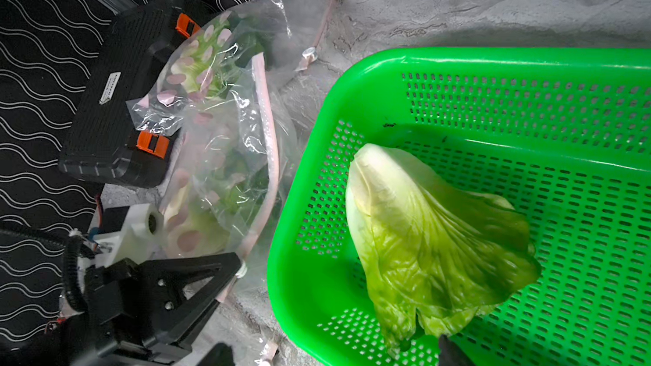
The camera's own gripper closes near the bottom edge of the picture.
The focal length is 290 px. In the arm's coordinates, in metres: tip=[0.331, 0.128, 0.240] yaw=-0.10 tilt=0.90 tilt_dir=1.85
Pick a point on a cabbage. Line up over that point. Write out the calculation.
Cabbage: at (443, 246)
Going straight down, the gripper lands at: (425, 329)
Error right in the picture ≈ 0.023 m
Error up in the picture ≈ 0.057 m
Picture right, in the arm's axes = (cos(yaw), sin(yaw)) = (cos(-0.10), sin(-0.10)) = (0.995, -0.100)
Picture up, in the arm's axes = (-sin(yaw), cos(yaw)) = (0.100, 0.995)
Move = error right * picture right + error up * picture up = 0.023 * (0.995, -0.100) + 0.057 * (0.100, 0.995) = (0.029, 0.054) m
New position = tip + move = (0.331, 0.128) + (0.029, 0.054) = (0.360, 0.182) m
Distance to move = sqrt(0.029^2 + 0.054^2) = 0.061 m
Lined up before moving (within 0.02 m)? 0.061 >= 0.02, so no
